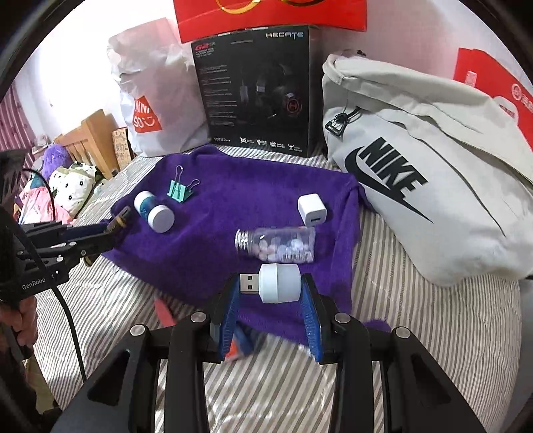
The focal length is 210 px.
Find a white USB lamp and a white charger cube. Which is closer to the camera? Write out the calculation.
White USB lamp: pixel (278, 283), depth ≈ 10.8 cm
White charger cube: pixel (312, 209), depth ≈ 23.0 cm
Comparison: 10.8 < 23.0
Closer to the camera: white USB lamp
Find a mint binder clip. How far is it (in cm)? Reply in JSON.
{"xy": [180, 191], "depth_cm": 28.9}
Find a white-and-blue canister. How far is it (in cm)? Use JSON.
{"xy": [154, 211], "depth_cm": 23.7}
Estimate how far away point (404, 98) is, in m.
0.170
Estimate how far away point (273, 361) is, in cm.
15.9
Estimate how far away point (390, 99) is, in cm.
18.3
